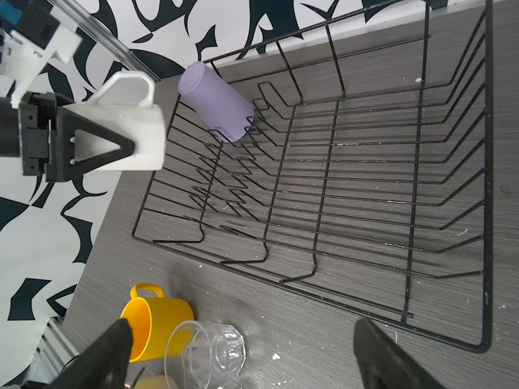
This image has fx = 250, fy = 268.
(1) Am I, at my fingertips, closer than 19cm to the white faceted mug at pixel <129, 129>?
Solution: No.
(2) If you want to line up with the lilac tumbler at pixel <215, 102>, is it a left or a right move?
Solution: left
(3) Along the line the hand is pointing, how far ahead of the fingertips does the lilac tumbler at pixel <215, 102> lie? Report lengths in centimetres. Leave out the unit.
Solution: 36.0
